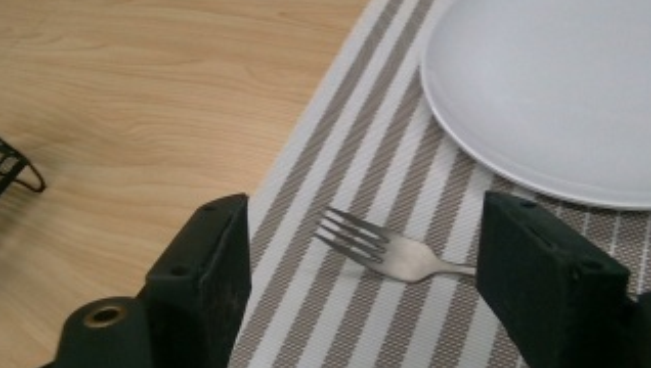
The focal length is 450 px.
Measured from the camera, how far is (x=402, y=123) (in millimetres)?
272

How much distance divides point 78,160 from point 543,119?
1.022ft

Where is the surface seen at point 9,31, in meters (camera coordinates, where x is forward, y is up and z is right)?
(0.457, 0.156, -0.323)

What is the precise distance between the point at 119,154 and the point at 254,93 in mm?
106

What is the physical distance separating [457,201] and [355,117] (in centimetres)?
8.7

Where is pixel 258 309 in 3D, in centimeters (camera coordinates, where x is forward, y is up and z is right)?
(22.8, -6.5, -3.4)

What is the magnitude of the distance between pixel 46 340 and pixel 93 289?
36mm

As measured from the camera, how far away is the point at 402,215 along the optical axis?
0.238 m

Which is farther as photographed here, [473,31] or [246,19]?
[246,19]

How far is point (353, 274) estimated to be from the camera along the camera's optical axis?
0.743ft

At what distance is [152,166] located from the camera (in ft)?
0.996

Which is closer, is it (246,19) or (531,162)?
(531,162)

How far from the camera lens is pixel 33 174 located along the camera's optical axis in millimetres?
327

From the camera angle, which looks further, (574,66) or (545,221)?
(574,66)

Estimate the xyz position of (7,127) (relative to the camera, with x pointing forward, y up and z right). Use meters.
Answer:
(0.368, 0.046, -0.262)

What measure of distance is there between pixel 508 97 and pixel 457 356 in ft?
0.495

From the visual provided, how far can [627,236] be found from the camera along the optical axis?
0.204 m

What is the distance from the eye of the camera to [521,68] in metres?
0.268

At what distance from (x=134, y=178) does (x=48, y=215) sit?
64 millimetres

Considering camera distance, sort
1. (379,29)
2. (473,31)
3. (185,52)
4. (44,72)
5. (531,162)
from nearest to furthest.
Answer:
(531,162)
(473,31)
(379,29)
(185,52)
(44,72)

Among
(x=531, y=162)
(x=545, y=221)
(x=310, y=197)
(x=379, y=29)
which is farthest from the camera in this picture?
(x=379, y=29)

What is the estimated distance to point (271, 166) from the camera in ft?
0.914

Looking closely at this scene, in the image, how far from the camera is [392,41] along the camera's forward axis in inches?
12.35
